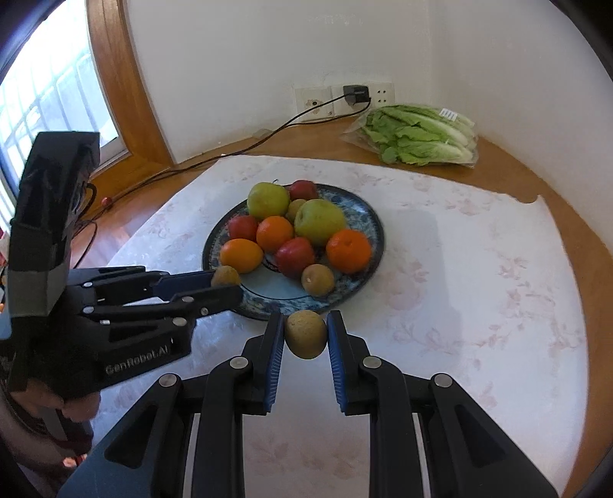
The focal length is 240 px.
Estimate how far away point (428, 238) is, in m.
0.218
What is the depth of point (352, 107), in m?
0.505
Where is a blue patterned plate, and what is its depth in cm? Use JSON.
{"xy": [269, 291], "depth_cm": 19.8}
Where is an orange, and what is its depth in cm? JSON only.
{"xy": [348, 249], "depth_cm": 17.8}
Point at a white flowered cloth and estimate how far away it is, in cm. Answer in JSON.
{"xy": [471, 294], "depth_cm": 16.9}
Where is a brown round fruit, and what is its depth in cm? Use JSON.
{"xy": [318, 277], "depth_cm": 17.4}
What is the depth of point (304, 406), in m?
0.137
